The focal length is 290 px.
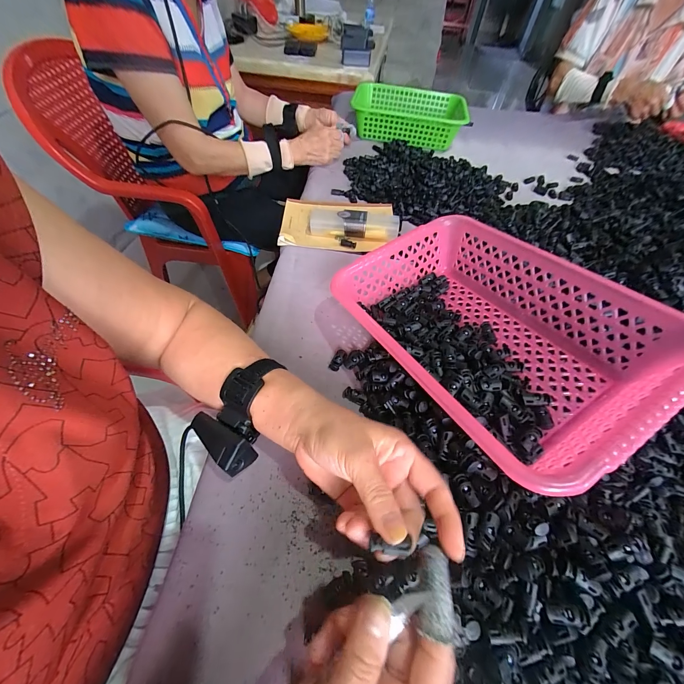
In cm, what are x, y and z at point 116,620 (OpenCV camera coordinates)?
(-17.3, 21.4, 22.5)

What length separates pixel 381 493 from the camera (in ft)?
0.64

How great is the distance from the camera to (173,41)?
0.52m

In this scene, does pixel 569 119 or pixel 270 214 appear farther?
pixel 569 119

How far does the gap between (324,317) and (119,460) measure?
0.27 meters

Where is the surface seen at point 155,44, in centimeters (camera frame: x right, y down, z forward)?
(-31.3, -50.0, 49.3)

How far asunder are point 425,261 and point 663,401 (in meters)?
0.29

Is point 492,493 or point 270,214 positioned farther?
point 270,214

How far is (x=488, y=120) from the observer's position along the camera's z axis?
919 mm

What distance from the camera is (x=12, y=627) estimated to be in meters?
0.14

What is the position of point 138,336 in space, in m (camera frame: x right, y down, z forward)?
(-0.185, -0.005, 0.267)

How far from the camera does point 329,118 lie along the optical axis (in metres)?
0.76

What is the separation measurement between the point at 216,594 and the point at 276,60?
188.1 centimetres

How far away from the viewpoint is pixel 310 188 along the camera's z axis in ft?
2.17

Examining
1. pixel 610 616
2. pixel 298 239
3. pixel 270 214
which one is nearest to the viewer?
pixel 610 616

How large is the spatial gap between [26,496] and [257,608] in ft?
0.60

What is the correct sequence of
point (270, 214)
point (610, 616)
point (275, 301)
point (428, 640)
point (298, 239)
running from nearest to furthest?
point (428, 640) < point (610, 616) < point (275, 301) < point (298, 239) < point (270, 214)

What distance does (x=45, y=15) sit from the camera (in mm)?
840

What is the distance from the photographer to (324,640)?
0.589 feet

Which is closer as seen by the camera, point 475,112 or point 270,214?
point 270,214

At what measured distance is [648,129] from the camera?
86.0cm

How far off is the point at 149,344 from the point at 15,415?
0.13 m

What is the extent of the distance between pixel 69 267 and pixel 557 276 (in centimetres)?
43.8
